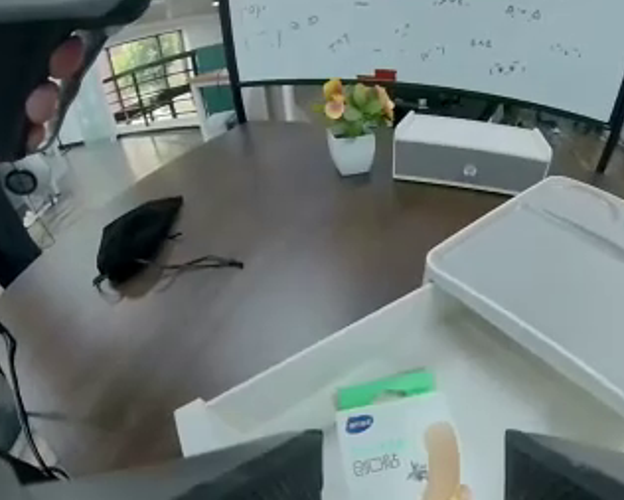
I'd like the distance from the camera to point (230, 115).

Roughly 2906 mm

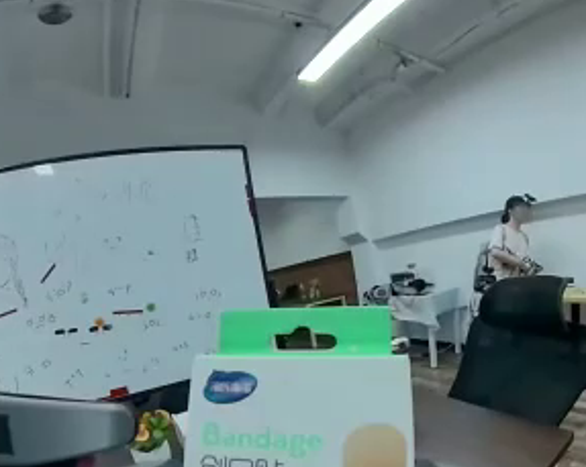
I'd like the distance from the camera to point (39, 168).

Roughly 921 mm

